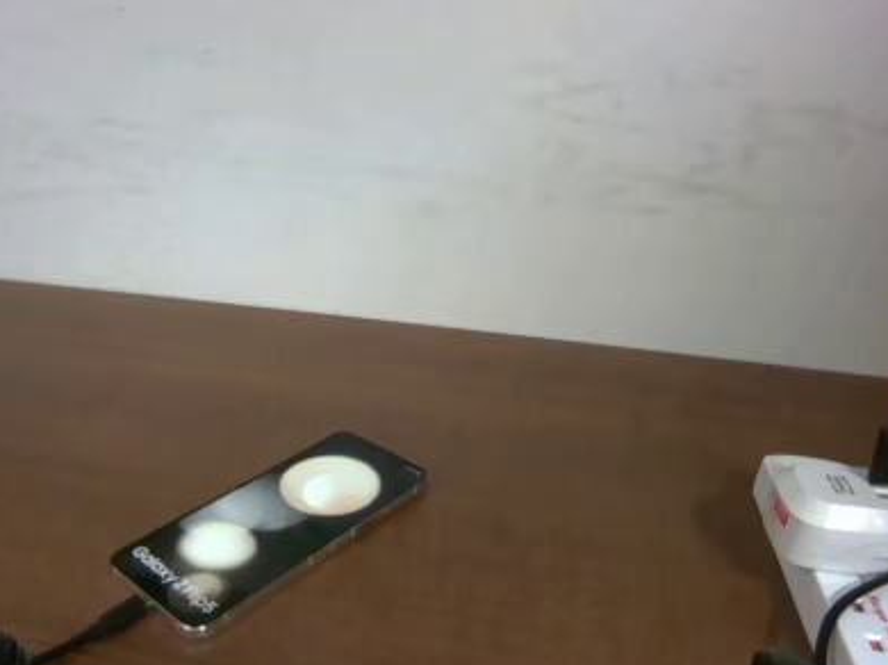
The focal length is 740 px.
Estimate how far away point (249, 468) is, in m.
0.434
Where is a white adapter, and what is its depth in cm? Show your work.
Location: (857, 527)
Opposite edges: (844, 570), (857, 470)
Size in pixels = √((857 - 844)² + (570 - 470)²) = 101 px
Actual size ≈ 4.8 cm
Distance = focal length · actual size / size in pixels = 740 · 4.8 / 101 = 35.2 cm
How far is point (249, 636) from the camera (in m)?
0.321
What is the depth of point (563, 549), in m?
0.382
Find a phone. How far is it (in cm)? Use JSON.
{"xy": [253, 536], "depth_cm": 36.9}
